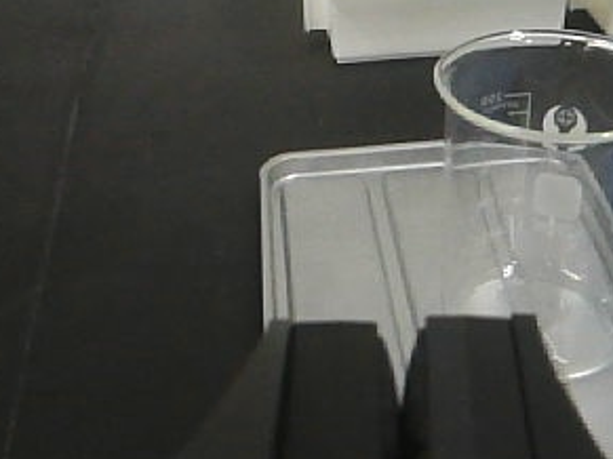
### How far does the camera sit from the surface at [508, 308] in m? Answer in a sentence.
The picture puts the surface at [508, 308] at a depth of 0.346 metres.

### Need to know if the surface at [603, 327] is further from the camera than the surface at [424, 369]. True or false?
true

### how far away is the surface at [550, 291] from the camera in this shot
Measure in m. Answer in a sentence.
As far as I can tell, the surface at [550, 291] is 0.342 metres from the camera.

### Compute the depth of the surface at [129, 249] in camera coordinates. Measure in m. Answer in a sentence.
The estimated depth of the surface at [129, 249] from the camera is 0.433 metres.

